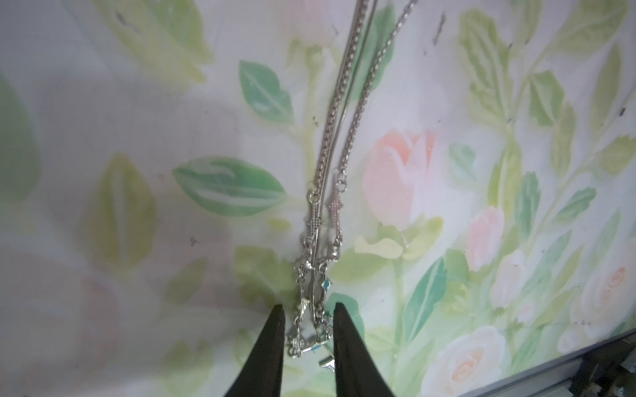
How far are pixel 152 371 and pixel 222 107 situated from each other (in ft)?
0.323

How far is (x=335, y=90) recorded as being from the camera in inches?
3.27

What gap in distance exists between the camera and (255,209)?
0.277 ft

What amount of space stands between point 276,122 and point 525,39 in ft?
0.415

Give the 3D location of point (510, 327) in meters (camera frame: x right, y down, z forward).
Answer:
(0.156, 0.098, 0.173)

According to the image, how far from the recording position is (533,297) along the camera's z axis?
0.173 m

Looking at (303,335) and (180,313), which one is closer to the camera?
(180,313)

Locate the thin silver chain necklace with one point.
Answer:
(313,220)

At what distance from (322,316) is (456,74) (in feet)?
0.393

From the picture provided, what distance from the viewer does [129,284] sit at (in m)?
0.077

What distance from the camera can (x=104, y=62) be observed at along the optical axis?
6.1 cm

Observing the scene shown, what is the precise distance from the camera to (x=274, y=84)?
7.6 centimetres

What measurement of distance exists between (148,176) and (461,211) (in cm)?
14.4

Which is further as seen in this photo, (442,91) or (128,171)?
(442,91)

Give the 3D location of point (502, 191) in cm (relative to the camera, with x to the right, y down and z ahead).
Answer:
(11.1, 0.0, 12.9)

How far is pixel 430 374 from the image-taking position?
0.152 metres

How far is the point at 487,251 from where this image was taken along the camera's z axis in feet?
0.454

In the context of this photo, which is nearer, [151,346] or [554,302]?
[151,346]
